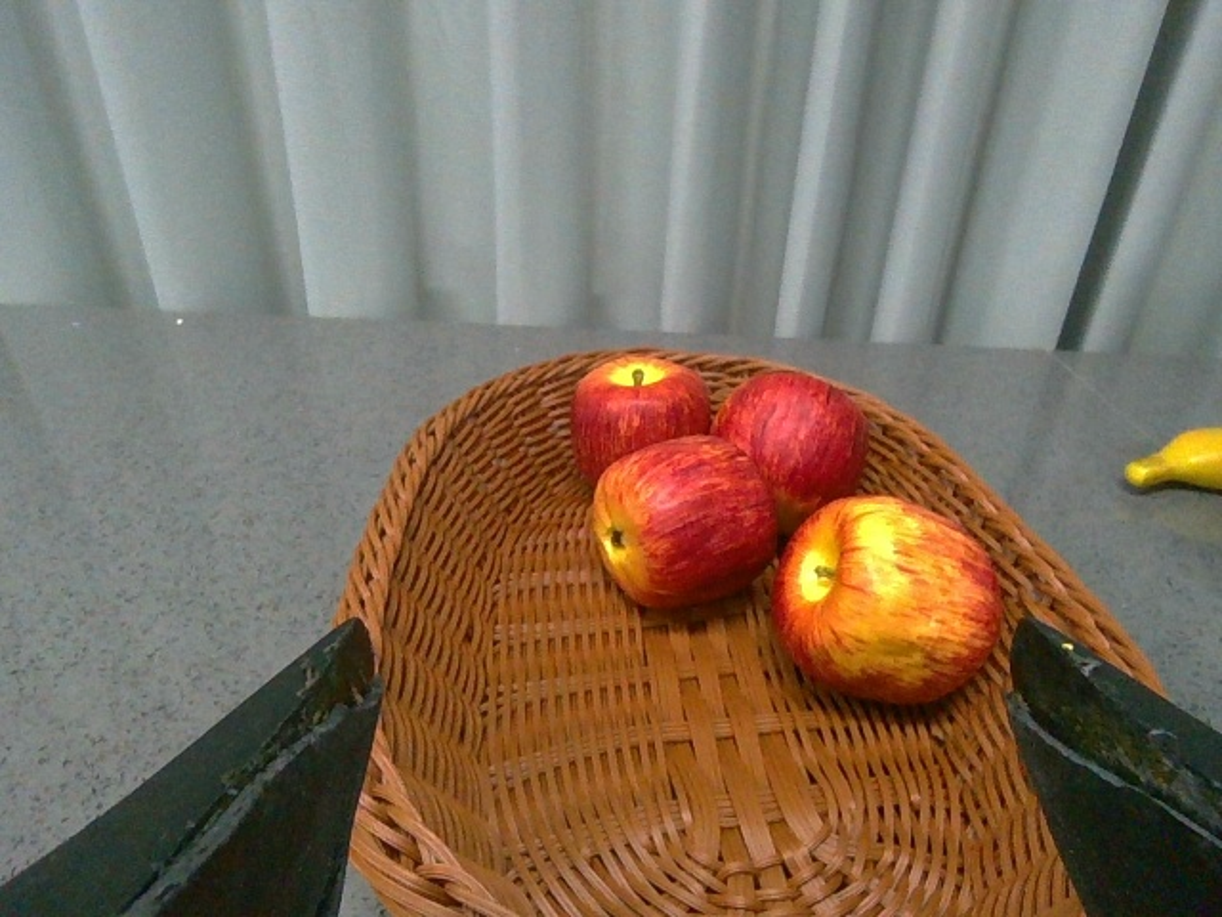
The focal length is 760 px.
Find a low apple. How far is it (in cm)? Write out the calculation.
Pixel: (634, 402)
Edge pixels: (571, 434), (701, 377)
Apparent span = √((701 - 571)² + (434 - 377)²) = 142 px
True span ≈ 6.6 cm
Distance from the camera = focal length · true span / apparent span = 760 · 6.6 / 142 = 35.3 cm
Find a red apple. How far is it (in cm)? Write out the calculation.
Pixel: (884, 591)
Edge pixels: (782, 561), (995, 643)
Apparent span = √((995 - 782)² + (643 - 561)²) = 228 px
True span ≈ 7.2 cm
Distance from the camera = focal length · true span / apparent span = 760 · 7.2 / 228 = 24.0 cm
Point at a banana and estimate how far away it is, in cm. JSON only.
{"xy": [1190, 459], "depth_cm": 43.0}
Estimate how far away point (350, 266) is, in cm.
63.0
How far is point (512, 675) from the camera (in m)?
0.279
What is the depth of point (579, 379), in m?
0.403
